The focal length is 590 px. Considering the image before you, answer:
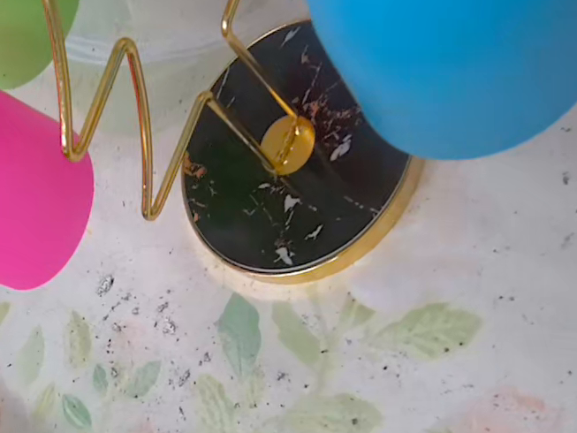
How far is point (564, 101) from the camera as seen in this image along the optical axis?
20.4cm

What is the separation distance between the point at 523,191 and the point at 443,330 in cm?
7.9

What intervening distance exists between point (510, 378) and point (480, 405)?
0.063 feet

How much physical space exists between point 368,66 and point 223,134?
239 millimetres

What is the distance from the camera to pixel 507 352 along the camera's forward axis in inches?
13.00

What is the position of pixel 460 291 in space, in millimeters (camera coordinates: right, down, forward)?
(91, 41, 348)

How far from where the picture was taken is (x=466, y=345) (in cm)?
33.8

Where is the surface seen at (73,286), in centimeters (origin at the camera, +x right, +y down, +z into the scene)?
(-17.2, 5.1, 45.3)

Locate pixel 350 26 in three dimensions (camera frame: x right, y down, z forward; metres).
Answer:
(0.014, -0.044, 0.174)

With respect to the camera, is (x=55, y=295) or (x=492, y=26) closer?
(x=492, y=26)

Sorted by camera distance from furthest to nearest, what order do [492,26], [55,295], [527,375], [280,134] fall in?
[55,295], [280,134], [527,375], [492,26]

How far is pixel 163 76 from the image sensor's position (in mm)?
478

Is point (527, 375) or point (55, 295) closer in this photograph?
point (527, 375)

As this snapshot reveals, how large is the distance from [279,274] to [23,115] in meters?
0.174

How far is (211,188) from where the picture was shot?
40.5cm

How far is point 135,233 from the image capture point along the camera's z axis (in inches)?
17.51

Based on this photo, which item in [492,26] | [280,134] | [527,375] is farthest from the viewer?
[280,134]

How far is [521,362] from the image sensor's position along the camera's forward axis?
0.326 meters

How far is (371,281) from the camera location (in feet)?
1.204

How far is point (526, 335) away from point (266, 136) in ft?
0.608

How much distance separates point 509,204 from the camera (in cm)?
35.4

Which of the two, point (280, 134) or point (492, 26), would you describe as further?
point (280, 134)

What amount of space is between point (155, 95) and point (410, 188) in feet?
0.702
